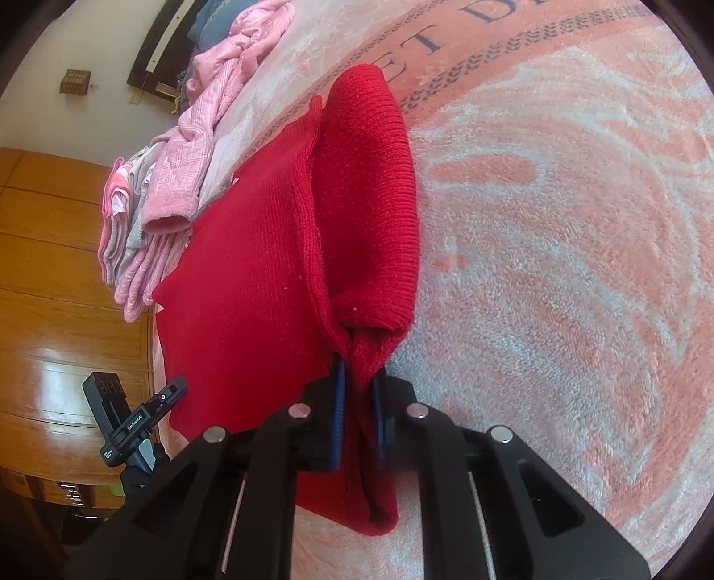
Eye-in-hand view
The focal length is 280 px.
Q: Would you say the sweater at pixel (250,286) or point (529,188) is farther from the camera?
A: sweater at pixel (250,286)
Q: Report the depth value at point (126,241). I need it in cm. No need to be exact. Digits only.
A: 43
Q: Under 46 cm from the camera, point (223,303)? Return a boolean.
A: True
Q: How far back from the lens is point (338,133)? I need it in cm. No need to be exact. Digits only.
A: 12
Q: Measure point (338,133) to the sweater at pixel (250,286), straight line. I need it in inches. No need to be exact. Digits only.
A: 4
